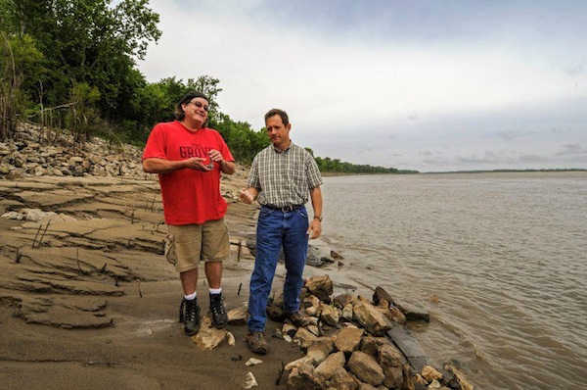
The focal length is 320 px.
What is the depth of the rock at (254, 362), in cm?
303.0
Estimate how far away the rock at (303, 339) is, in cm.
360.0
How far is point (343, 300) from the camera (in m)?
4.922
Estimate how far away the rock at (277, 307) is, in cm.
402.7
